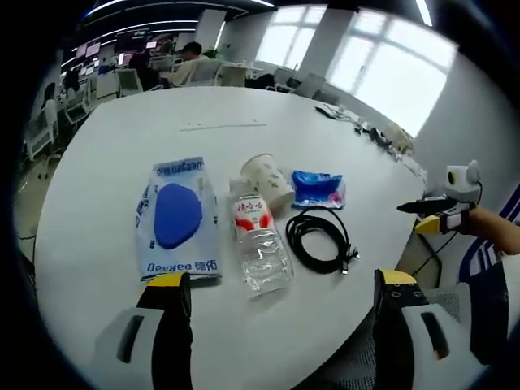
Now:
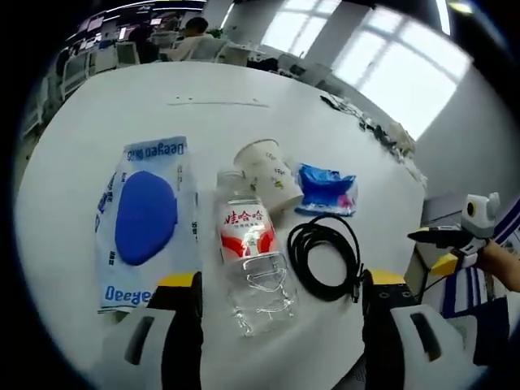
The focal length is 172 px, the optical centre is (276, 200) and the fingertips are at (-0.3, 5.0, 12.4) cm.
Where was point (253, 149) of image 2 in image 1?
[254, 161]
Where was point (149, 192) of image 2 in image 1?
[178, 198]
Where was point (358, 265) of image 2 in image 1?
[347, 245]
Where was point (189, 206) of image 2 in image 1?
[211, 206]
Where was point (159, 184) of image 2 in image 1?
[186, 192]
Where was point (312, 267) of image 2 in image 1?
[306, 247]
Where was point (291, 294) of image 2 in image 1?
[288, 264]
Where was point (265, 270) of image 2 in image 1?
[267, 248]
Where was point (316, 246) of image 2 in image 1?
[309, 232]
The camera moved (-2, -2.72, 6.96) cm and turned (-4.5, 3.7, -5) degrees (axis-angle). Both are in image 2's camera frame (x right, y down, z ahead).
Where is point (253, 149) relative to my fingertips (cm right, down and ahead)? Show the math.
Same point in image 1: (254, 161)
Lens distortion: small
With the camera's turn undone = (254, 161) rotated by (4.5, -3.7, 5) degrees = (246, 144)
Shift in x = 246 - 253 = -7 px, too small to triangulate
Depth by eye: about 19.6 cm
Right of the camera: about -2.8 cm
Down from the camera: about -6.1 cm
Offset = (right, down, depth) - fingertips = (-2.8, -6.1, 19.6) - (-0.3, 5.0, 12.4) = (-2.5, -11.1, 7.2) cm
Between the fingers? no
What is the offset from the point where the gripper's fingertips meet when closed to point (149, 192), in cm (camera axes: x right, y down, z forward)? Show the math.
Same point in image 1: (178, 198)
Lens distortion: too large to triangulate
Depth by eye: about 15.5 cm
Right of the camera: about -14.5 cm
Down from the camera: about -0.9 cm
Offset = (right, down, depth) - fingertips = (-14.5, -0.9, 15.5) - (-0.3, 5.0, 12.4) = (-14.2, -5.9, 3.1) cm
Between the fingers? no
